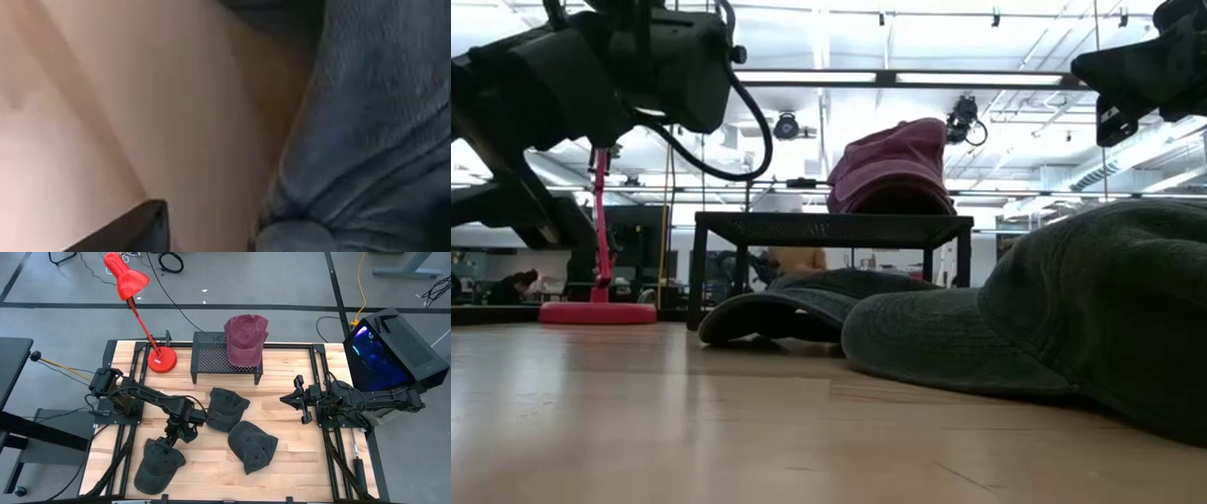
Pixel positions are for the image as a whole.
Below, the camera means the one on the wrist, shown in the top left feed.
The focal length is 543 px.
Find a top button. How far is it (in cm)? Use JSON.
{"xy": [298, 251], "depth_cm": 10.4}
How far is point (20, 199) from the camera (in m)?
0.139
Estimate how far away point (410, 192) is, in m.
0.101
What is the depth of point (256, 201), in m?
0.198
